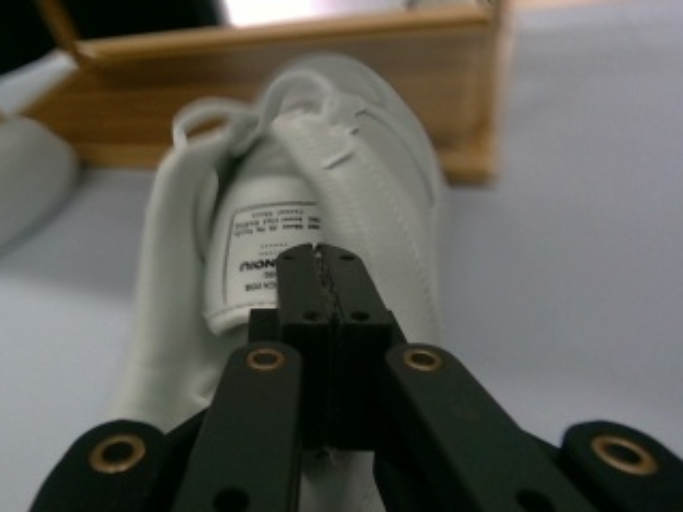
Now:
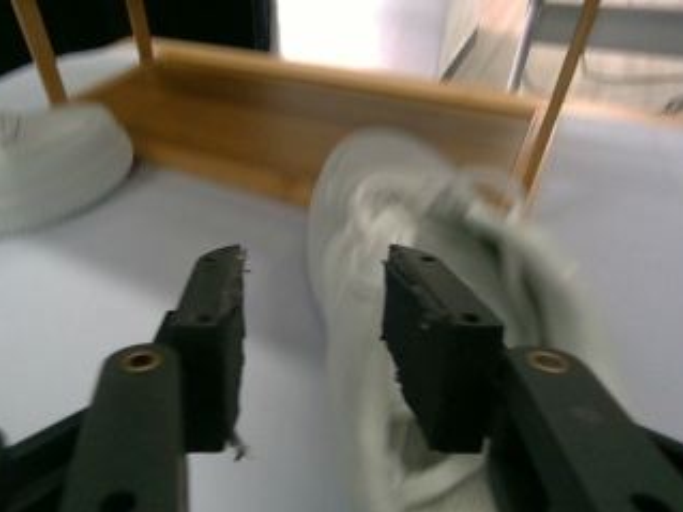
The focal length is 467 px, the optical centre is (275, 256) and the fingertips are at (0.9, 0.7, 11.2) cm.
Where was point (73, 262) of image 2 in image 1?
[30, 285]
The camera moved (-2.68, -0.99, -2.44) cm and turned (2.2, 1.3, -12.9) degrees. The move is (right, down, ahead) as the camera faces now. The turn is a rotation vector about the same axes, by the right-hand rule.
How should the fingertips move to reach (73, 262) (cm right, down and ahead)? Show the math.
Same point in image 1: (30, 285)
Lens distortion: small
With the camera's turn undone = (30, 285) rotated by (-2.2, -1.3, 12.9) degrees = (14, 246)
Parallax in x = 14 − 73 = -59 px
Pixels from centre = 14 − 275 = -261 px
Depth = (focal length × move right − pixels from centre × move ahead) / parallax = (467 × (-2.68) − (-261) × (-2.44)) / (-59) = (-1251.56 − 636.84) / (-59) = -1888.4 / (-59) = 32.0 cm
Right of the camera = (x − centre x) × depth / focal length = (73 − 275) × 32.0 / 467 = -13.8 cm
Down from the camera = (y − centre y) × depth / focal length = (262 − 256) × 32.0 / 467 = 0.4 cm
From the fingertips = (right, down, depth) − fingertips = (-13.8, 0.4, 32.0) − (0.9, 0.7, 11.2) = (-14.7, -0.3, 20.8) cm
Would the fingertips close on that exact spot? no
